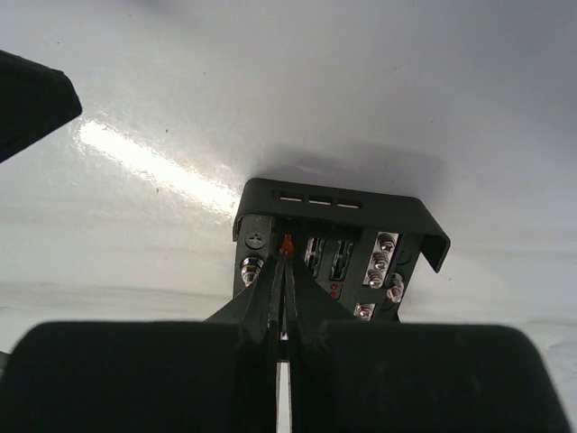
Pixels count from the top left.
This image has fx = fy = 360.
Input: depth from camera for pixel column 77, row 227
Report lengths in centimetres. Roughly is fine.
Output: approximately 18 centimetres
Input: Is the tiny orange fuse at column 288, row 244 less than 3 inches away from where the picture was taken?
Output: no
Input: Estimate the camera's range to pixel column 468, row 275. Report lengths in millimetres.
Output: approximately 193 millimetres
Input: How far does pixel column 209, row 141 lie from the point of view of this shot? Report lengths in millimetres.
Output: approximately 155 millimetres
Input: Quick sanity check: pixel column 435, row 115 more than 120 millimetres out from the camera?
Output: yes
